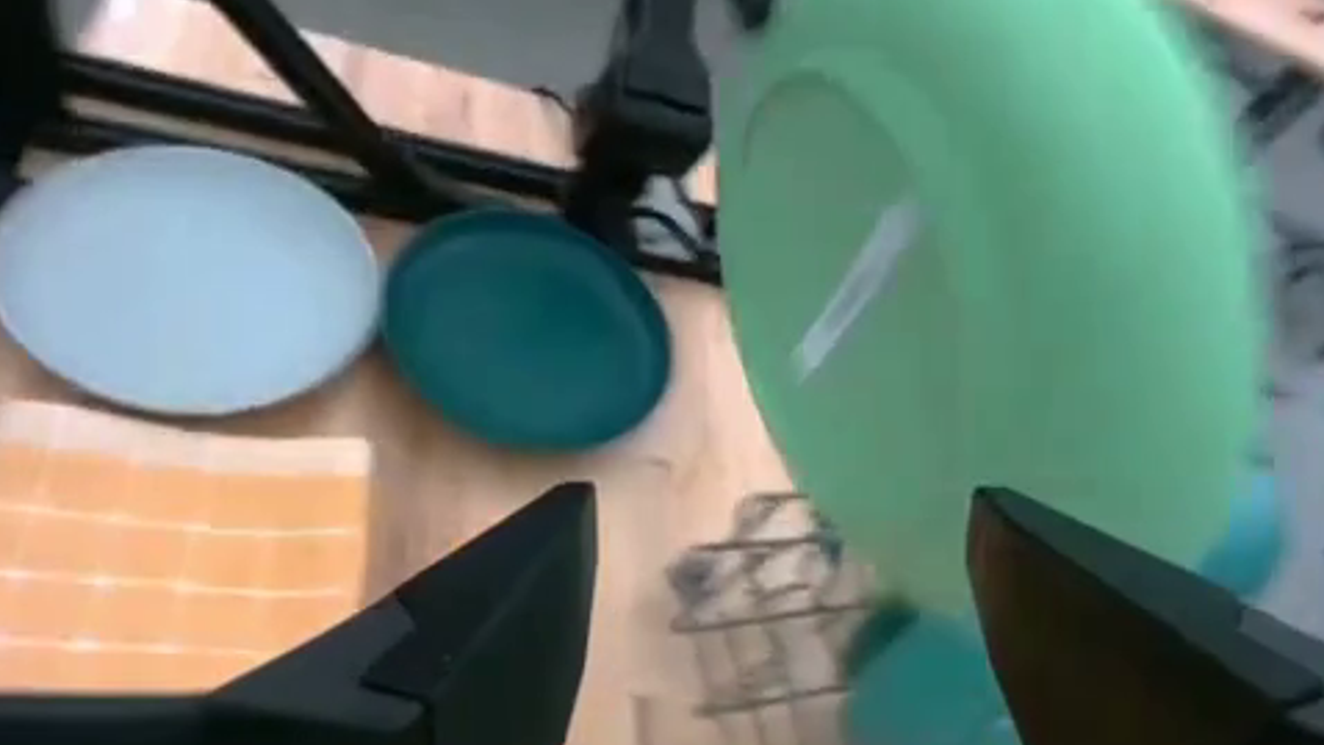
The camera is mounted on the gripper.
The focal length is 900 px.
To fit around the dark teal plate seen at column 522, row 317, the fingers should spread 18.9 centimeters.
Seen from the camera, the dark teal plate seen at column 522, row 317 lies at a depth of 61.3 centimeters.
